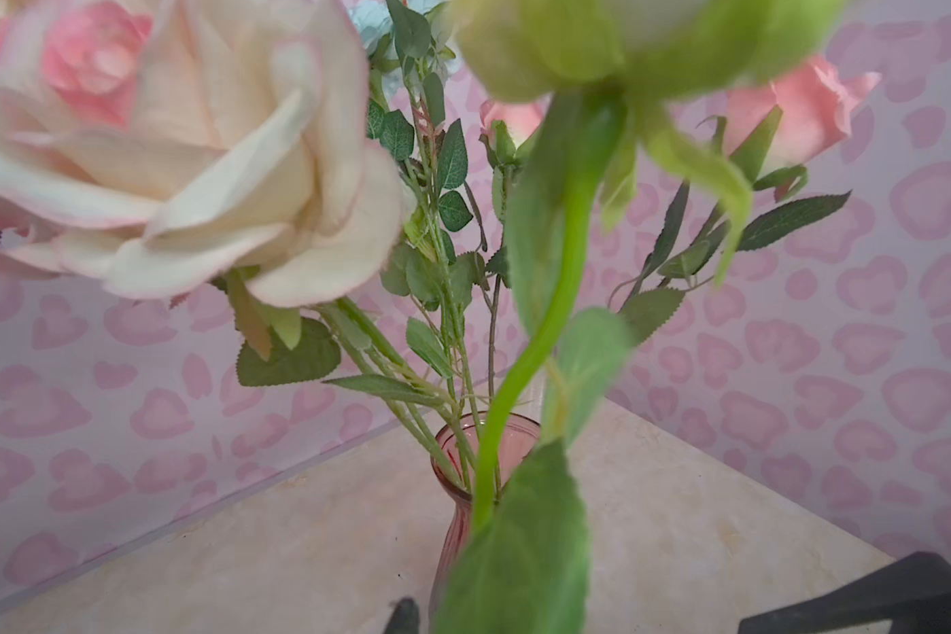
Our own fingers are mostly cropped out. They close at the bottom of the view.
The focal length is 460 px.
**Question:** quick check: the bloom at pixel x=153, y=102 left or right of the tool tip
Answer in a sentence.
**Answer:** The lateral correction needed for the bloom at pixel x=153, y=102 is to the left.

**Question:** How deep is the pink rosebud at pixel x=816, y=100 relative to the fingertips, in the gripper's pointing direction? I need it in centimetres. Answer in a sentence.
**Answer:** The forward distance from the fingertips along the gripper's pointing direction to the pink rosebud at pixel x=816, y=100 is 16.7 cm.

**Question:** What translation, sideways and vertical only, points the jaws at the pink rosebud at pixel x=816, y=100? I need it in centimetres. Answer in a sentence.
**Answer:** Aiming the tool tip at the pink rosebud at pixel x=816, y=100 without moving forward requires 15.9 cm to the right and 9.3 cm up.

**Question:** What is the depth gap between the gripper fingertips and the bloom at pixel x=153, y=102, along the approach direction only? I need it in centimetres. Answer in a sentence.
**Answer:** Only counting the approach direction, the bloom at pixel x=153, y=102 is forward of the fingertip plane by 2.7 cm.

